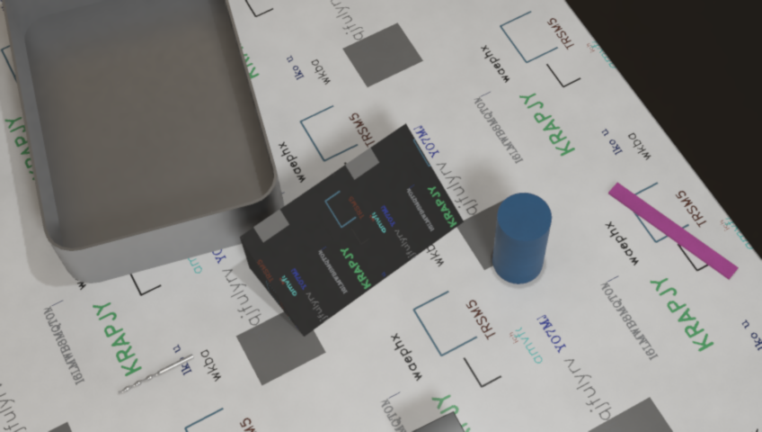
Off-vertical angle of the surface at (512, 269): 0°
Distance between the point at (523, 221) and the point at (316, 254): 14.9 cm
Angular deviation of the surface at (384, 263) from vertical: 53°
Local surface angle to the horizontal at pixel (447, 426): 0°
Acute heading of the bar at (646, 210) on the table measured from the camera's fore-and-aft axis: 45°
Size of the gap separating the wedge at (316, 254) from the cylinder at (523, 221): 3.1 cm
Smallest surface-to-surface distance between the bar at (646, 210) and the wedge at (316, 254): 10.9 cm
